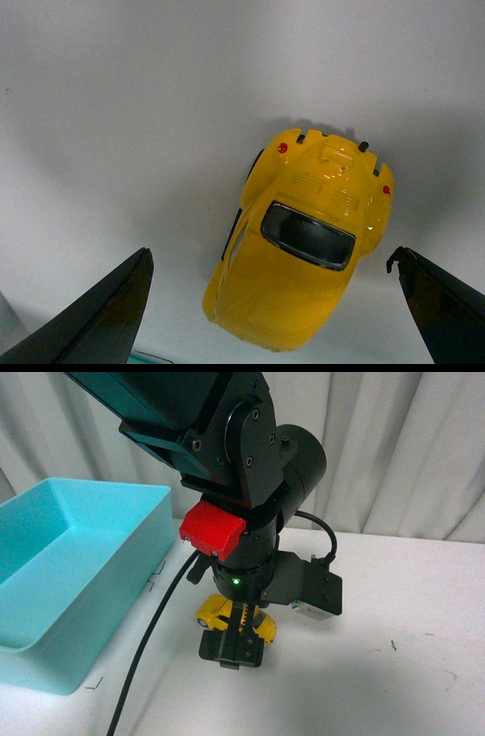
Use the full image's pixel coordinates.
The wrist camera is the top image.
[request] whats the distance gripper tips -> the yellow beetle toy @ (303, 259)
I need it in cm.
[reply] 1.9 cm
